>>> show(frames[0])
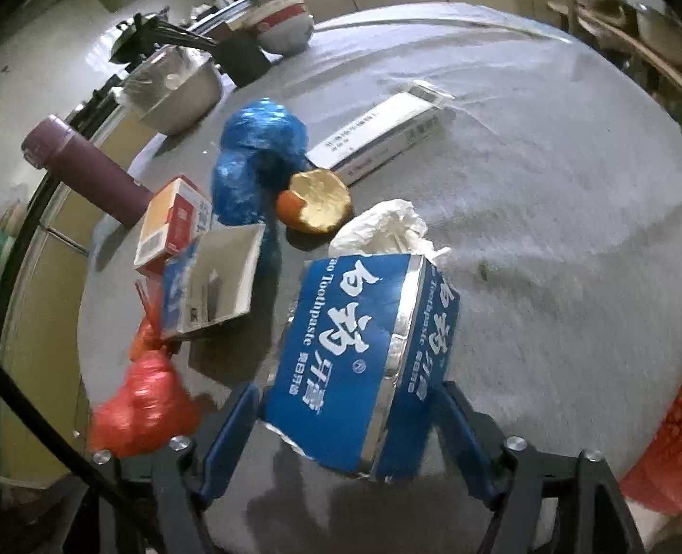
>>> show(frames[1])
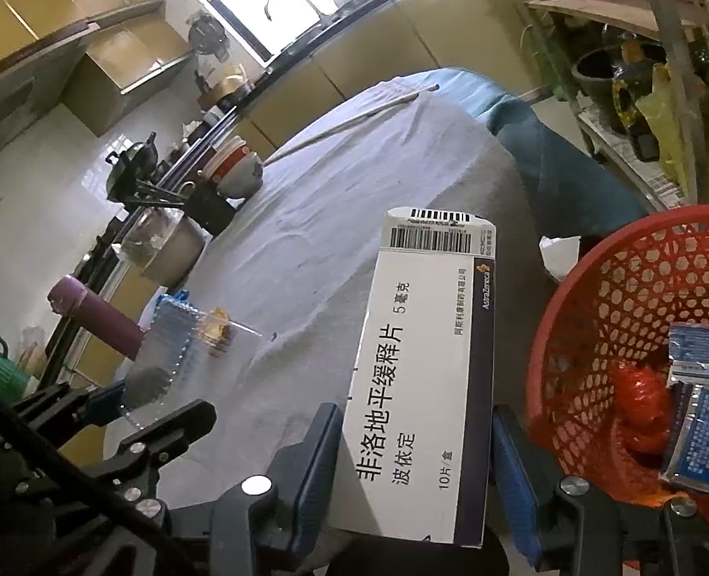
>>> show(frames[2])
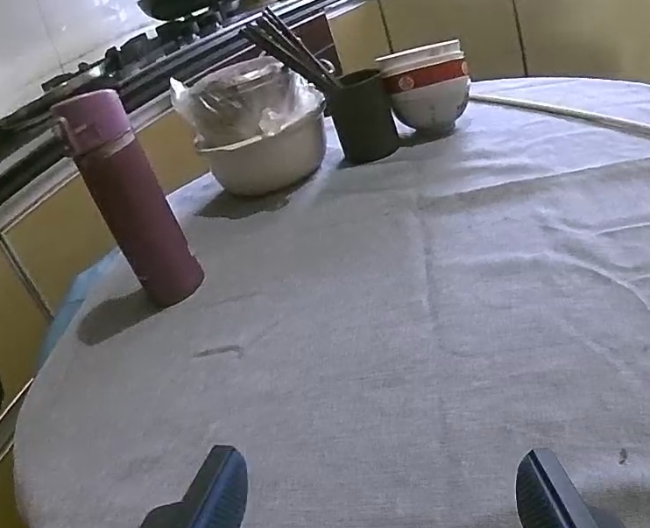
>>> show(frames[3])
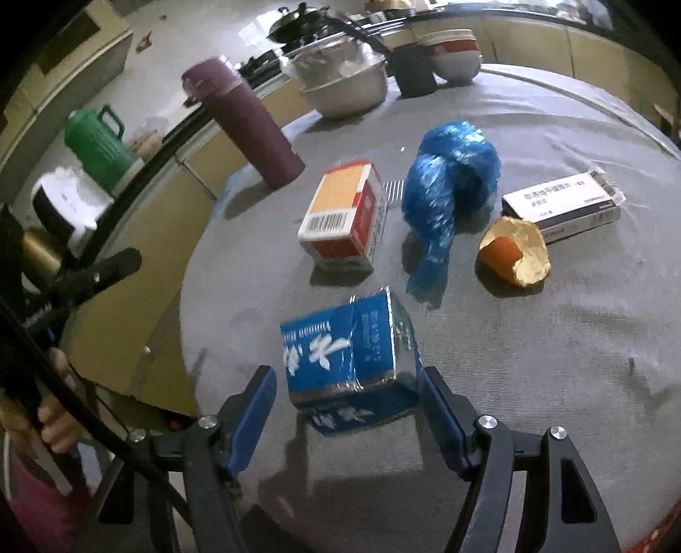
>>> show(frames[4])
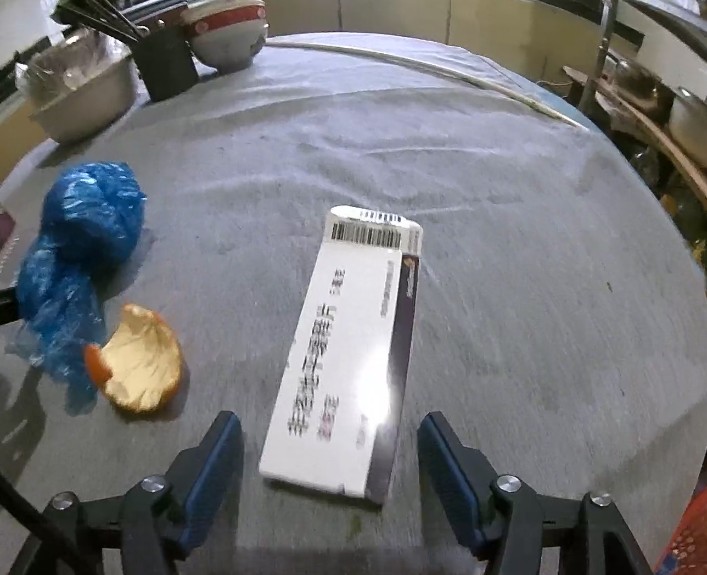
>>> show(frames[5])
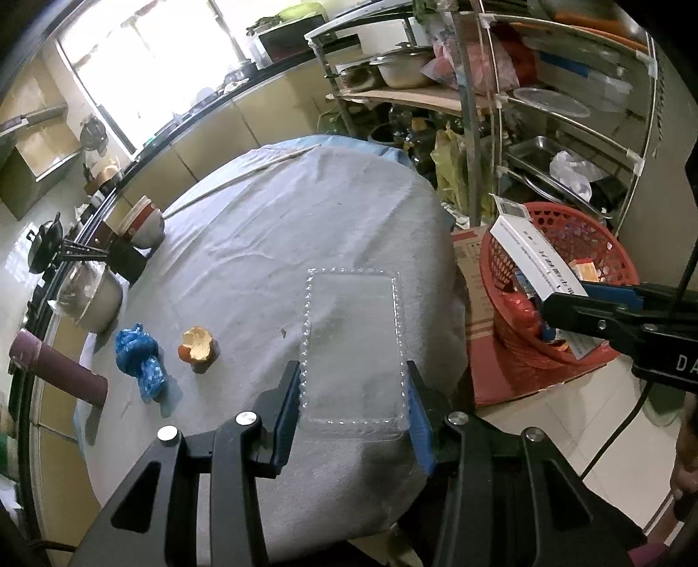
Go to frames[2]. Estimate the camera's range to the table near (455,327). The table near (455,327) sits 37.3 cm from the camera.
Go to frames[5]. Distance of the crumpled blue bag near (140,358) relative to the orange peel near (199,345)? The orange peel near (199,345) and the crumpled blue bag near (140,358) sit about 11.1 cm from each other.
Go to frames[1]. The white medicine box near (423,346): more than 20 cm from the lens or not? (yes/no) No
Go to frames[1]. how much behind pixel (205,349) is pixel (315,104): The offset in depth of pixel (315,104) relative to pixel (205,349) is 117.0 cm.
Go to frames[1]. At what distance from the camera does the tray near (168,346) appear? The distance from the camera to the tray near (168,346) comes out to 17.3 cm.
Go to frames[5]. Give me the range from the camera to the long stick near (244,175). The image puts the long stick near (244,175) at a depth of 52.7 cm.
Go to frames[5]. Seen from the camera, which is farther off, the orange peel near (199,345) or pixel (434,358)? From the camera's viewpoint, the farther of the orange peel near (199,345) and pixel (434,358) is the orange peel near (199,345).
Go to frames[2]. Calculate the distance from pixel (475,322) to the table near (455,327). The straight-line distance between pixel (475,322) and the table near (455,327) is 1.5 cm.
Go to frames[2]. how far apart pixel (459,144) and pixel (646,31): Pixel (646,31) lies at a distance from pixel (459,144) of about 112.5 cm.
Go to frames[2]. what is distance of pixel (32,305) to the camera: Pixel (32,305) is at a depth of 68.0 cm.
